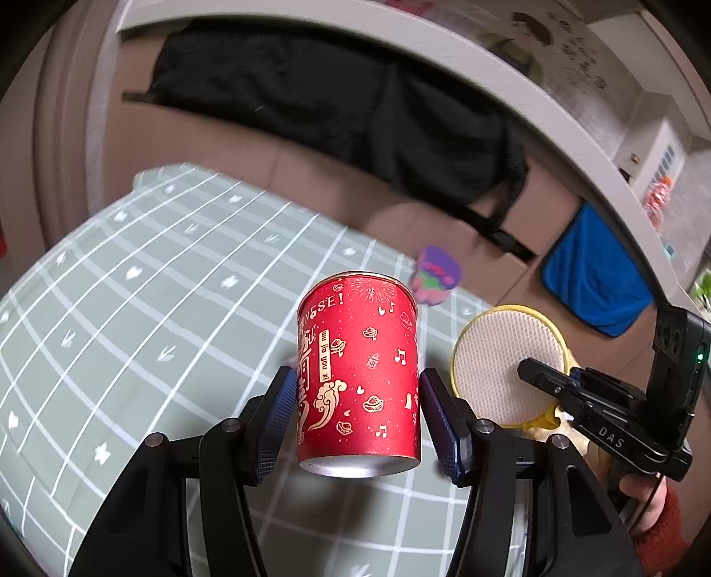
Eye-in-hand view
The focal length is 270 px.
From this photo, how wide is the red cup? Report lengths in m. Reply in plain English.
Approximately 0.049 m.
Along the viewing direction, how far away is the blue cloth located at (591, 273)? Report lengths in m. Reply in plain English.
That's 0.354 m.
